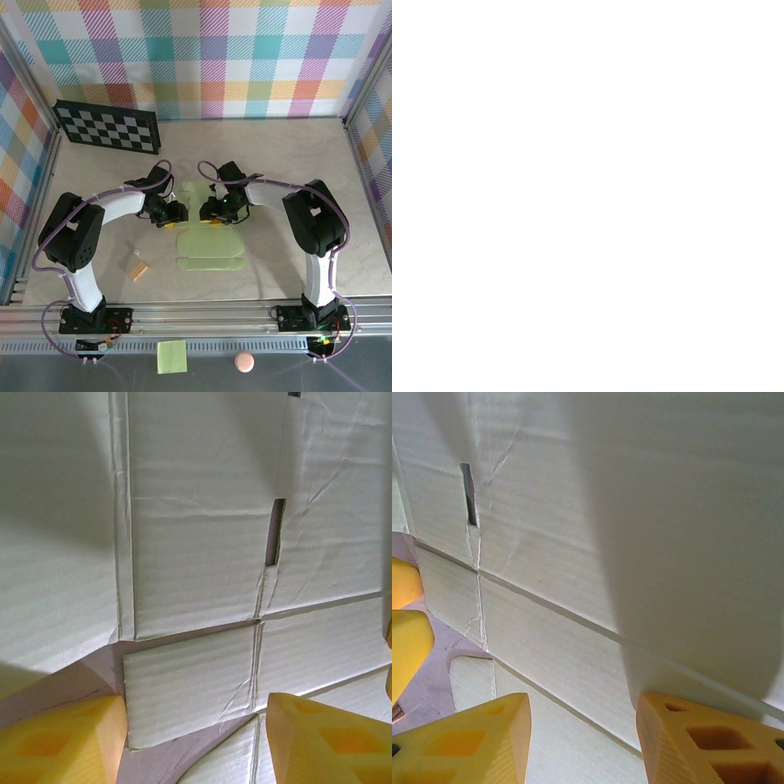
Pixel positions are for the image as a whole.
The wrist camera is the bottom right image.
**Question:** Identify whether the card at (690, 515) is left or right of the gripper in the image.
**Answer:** right

